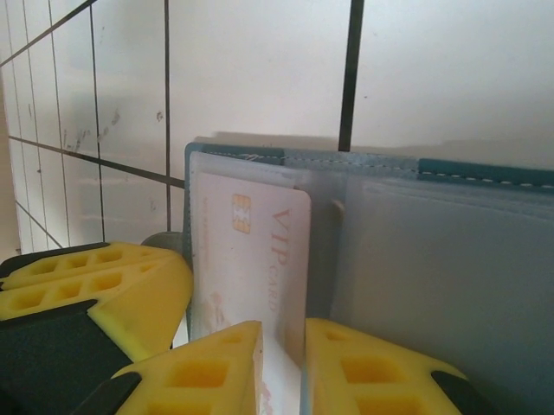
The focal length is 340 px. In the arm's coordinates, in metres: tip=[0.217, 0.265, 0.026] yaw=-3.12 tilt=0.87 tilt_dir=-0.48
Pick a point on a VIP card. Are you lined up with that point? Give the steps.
VIP card: pixel (251, 251)
Spot straight below the gripper: (288, 335)
Offset right in the image ~ -0.016 m
Offset up in the image ~ 0.022 m
Image right, in the arm's axes = (cos(yaw), sin(yaw)) = (cos(-3.12), sin(-3.12)) = (-1.000, -0.022)
Image up, in the arm's axes = (-sin(yaw), cos(yaw)) = (0.022, -1.000)
Move = offset right * image right + offset up * image up = -0.016 * (-1.000, -0.022) + 0.022 * (0.022, -1.000) = (0.016, -0.022) m
Target = tip + move = (0.217, 0.265) + (0.016, -0.022) = (0.233, 0.243) m
Distance to move = sqrt(0.016**2 + (-0.022)**2) = 0.027 m
Lined up (within 0.02 m)? 0.027 >= 0.02, so no
